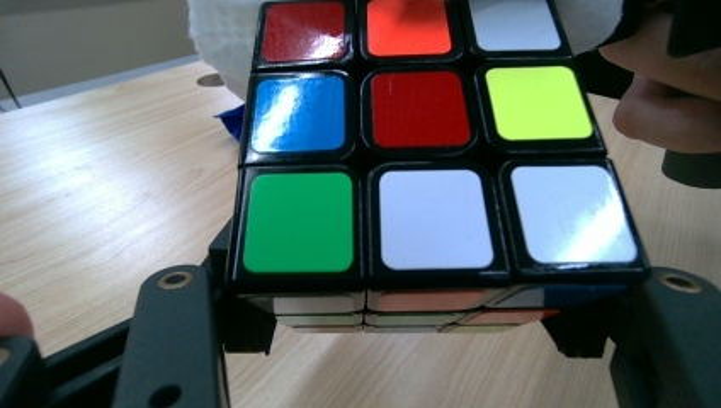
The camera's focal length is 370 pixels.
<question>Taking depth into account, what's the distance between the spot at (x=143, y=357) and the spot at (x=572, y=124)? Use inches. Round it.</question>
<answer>It comes to 3 inches.</answer>
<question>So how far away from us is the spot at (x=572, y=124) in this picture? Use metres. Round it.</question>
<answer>Roughly 0.07 metres from the viewpoint.</answer>
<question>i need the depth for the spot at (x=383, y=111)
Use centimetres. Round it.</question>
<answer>Maybe 7 centimetres.</answer>
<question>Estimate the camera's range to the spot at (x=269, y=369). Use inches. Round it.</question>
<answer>It's 6 inches away.</answer>
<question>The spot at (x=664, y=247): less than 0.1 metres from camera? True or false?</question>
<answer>False.</answer>
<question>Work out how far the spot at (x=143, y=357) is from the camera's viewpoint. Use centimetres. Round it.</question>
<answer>Maybe 5 centimetres.</answer>
